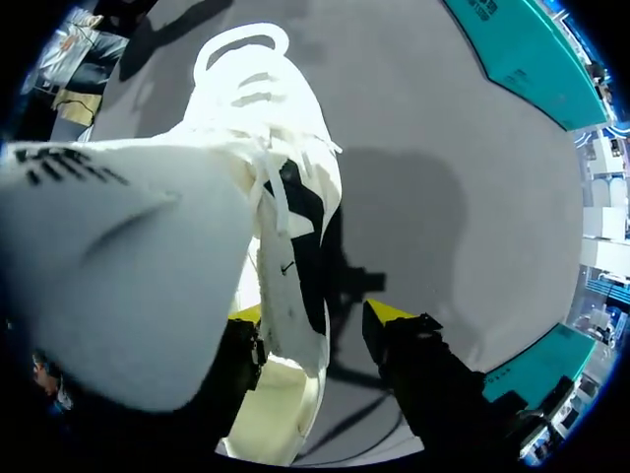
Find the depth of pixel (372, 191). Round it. 16 centimetres
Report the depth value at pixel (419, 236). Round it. 16 centimetres
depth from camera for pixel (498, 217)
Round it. 16 centimetres
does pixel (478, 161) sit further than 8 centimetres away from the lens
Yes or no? yes
